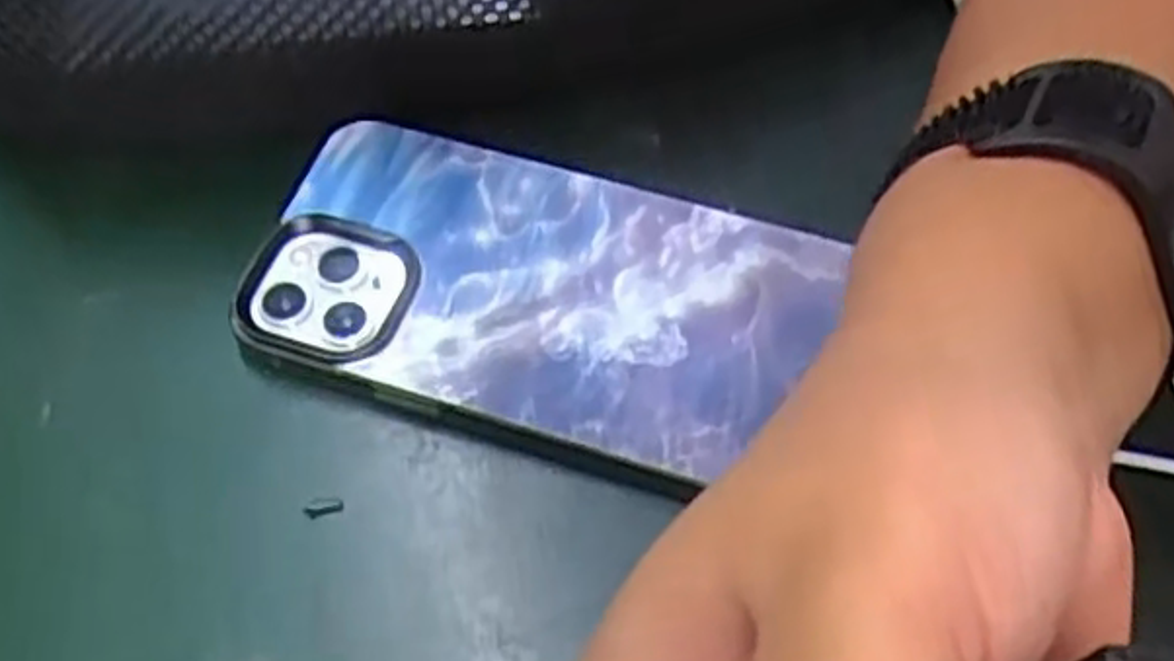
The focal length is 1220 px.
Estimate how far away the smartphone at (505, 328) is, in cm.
31.7
